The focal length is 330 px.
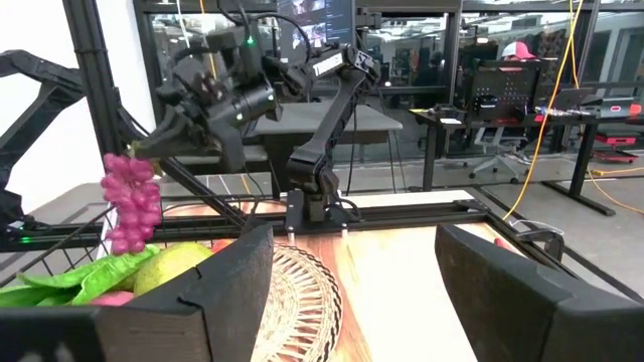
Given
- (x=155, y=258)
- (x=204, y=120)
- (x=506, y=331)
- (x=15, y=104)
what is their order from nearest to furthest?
1. (x=506, y=331)
2. (x=155, y=258)
3. (x=204, y=120)
4. (x=15, y=104)

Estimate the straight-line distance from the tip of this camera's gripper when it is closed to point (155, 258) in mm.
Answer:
283

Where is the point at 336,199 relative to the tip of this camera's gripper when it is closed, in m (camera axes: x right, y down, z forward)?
(0.007, 0.023, 0.607)

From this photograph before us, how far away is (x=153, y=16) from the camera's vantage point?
10.567ft

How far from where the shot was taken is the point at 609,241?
213.1cm

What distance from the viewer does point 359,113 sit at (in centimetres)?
124.3

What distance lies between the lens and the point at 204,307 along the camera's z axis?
0.192 ft

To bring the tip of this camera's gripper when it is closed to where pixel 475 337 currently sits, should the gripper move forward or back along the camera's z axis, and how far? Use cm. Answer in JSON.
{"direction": "back", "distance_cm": 2.6}

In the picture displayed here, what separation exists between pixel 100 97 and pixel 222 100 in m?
0.271

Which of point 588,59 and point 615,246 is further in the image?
point 588,59

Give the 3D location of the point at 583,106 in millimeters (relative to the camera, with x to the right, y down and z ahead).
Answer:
(1874, -549, 2371)

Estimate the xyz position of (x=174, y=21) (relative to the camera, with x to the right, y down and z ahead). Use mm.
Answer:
(-1553, -1605, 3255)

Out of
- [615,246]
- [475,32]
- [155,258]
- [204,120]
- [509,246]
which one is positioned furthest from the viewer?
[475,32]

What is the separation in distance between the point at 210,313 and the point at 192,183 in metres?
0.601

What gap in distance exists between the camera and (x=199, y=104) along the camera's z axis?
16.23 inches

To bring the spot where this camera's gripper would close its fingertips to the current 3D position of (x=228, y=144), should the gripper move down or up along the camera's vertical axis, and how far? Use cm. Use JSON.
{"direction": "up", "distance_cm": 6.6}

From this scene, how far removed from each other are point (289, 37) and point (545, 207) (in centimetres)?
250.6

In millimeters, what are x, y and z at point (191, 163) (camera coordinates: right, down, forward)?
(-400, -50, 948)

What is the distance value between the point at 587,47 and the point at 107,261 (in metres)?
4.531

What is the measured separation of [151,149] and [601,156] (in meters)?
4.524

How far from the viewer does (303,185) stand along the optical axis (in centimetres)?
64.6

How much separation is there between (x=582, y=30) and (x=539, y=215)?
233.7cm

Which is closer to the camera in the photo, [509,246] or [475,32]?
[509,246]

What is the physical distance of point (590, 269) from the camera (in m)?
1.840

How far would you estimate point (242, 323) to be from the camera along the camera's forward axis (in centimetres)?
7.6

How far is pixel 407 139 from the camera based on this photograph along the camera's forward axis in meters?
3.704

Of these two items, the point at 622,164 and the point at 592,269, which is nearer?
the point at 592,269
